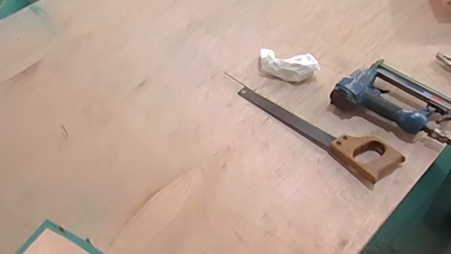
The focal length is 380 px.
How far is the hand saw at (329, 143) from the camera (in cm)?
84.7
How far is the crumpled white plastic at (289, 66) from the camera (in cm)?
95.4
